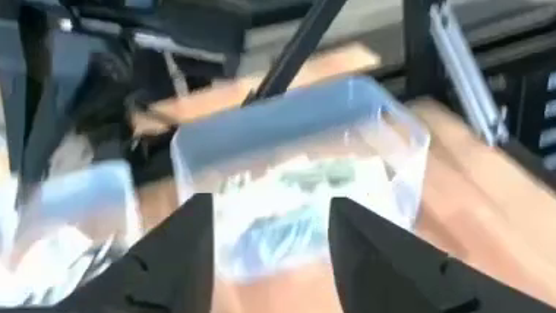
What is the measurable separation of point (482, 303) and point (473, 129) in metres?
0.47

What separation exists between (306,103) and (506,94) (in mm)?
257

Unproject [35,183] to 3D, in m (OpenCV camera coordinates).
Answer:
(-0.121, 0.014, 0.226)

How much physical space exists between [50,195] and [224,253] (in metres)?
0.17

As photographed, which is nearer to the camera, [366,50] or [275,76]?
[275,76]

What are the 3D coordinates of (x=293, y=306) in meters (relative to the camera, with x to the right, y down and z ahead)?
(0.010, 0.112, 0.363)

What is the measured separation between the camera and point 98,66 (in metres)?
0.23

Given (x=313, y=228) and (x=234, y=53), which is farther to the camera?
(x=313, y=228)

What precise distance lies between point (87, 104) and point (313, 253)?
23.4 cm

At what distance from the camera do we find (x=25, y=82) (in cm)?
21.2

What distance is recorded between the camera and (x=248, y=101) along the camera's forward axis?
0.50 meters

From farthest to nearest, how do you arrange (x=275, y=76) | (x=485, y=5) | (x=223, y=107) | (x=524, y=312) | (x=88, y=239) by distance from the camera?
(x=485, y=5), (x=223, y=107), (x=275, y=76), (x=88, y=239), (x=524, y=312)

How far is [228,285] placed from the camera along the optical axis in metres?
0.39

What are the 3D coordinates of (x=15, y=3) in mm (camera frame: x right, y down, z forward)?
(-121, -70, 204)

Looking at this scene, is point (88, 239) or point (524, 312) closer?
point (524, 312)

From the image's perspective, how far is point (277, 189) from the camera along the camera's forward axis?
0.45 metres

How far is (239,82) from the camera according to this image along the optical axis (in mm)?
662

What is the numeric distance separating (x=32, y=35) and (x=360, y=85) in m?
0.32

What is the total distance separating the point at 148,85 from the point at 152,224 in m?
0.27

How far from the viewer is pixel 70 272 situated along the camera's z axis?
0.38 m

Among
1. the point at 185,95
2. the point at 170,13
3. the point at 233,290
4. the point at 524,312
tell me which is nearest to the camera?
the point at 524,312

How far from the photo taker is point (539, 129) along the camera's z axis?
622mm

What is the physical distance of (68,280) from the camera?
14.84 inches
